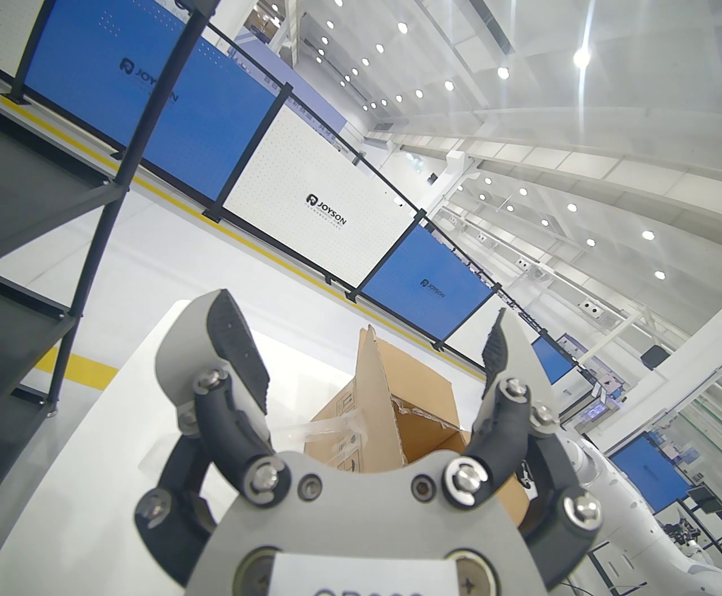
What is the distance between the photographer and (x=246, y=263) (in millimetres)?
2071

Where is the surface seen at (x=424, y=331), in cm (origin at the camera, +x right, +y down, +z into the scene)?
(71.7, 41.6, 345.4)

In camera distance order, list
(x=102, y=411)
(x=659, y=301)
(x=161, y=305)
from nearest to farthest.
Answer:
(x=102, y=411)
(x=161, y=305)
(x=659, y=301)

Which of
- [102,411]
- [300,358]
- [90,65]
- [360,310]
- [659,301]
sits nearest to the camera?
[102,411]

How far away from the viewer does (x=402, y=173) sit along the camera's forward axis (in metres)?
6.65

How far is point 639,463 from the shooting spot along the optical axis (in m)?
5.31

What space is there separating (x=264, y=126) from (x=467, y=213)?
655.6cm

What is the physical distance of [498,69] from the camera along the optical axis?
229.23 inches

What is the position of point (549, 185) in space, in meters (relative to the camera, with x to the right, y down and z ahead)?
(4.566, -2.844, 6.634)

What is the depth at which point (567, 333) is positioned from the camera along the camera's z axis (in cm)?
671.9

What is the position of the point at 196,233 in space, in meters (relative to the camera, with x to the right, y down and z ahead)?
(-1.251, -0.473, 1.916)

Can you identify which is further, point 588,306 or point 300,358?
point 588,306

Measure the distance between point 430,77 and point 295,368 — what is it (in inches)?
339.39

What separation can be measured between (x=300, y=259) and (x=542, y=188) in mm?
7005

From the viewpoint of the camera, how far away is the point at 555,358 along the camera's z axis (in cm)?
440.6

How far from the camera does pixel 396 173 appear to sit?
663.9 cm

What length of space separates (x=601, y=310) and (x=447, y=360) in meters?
5.69

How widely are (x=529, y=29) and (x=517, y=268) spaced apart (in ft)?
16.45

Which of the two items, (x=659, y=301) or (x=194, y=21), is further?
(x=659, y=301)

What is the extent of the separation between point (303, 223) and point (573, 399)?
242.48 inches

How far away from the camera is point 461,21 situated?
17.338 feet

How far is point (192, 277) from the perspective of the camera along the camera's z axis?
1567 mm

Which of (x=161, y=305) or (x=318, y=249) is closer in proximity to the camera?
(x=161, y=305)
